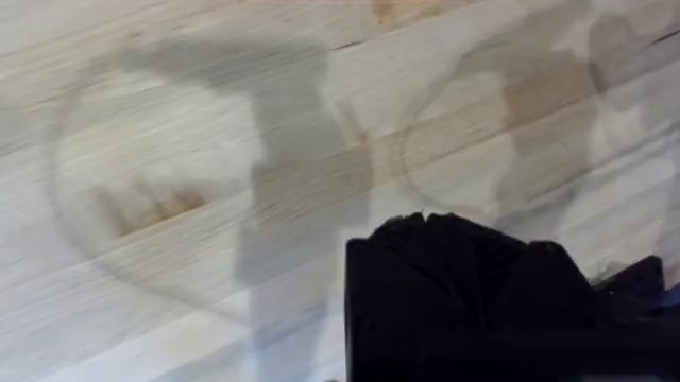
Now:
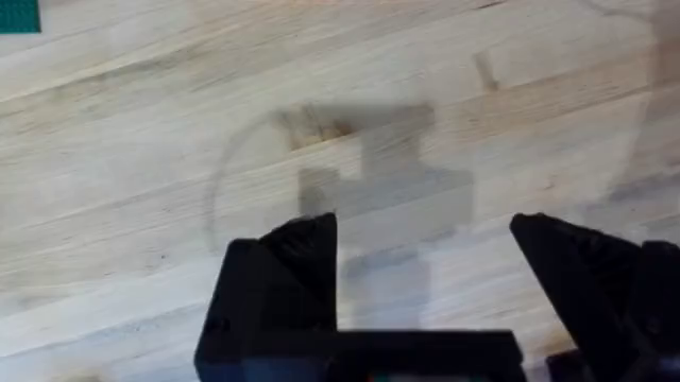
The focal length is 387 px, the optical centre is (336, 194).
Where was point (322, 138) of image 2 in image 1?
[162, 216]
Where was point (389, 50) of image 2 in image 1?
[237, 101]
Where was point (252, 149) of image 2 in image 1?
[62, 241]
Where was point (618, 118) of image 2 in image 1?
[484, 160]
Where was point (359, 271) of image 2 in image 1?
[233, 358]
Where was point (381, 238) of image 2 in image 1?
[253, 319]
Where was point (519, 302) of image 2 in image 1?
hidden
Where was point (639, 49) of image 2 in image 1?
[499, 89]
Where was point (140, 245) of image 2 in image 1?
out of view
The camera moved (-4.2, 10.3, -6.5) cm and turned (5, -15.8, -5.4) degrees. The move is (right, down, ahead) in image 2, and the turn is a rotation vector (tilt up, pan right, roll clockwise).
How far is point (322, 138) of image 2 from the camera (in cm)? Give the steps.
In image 1: (162, 216)
Lens distortion: small
Corrected for the turn = (162, 216) rotated by (-5, 15.8, 5.4) degrees = (275, 237)
Parallax in y = 237 − 138 = 99 px
Pixels from centre = 237 − 194 = 43 px
Depth = (focal length × move down − pixels from centre × move ahead) / parallax = (387 × 10.3 − 43 × (-6.5)) / 99 = (3986.1 − (-279.5)) / 99 = 4265.6 / 99 = 43.1 cm
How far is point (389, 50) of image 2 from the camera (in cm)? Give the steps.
In image 1: (237, 101)
Lens distortion: small
Corrected for the turn = (237, 101) rotated by (-5, 15.8, 5.4) degrees = (354, 135)
Parallax in y = 135 − 50 = 85 px
Pixels from centre = 135 − 194 = -59 px
Depth = (focal length × move down − pixels from centre × move ahead) / parallax = (387 × 10.3 − (-59) × (-6.5)) / 85 = (3986.1 − 383.5) / 85 = 3602.6 / 85 = 42.4 cm
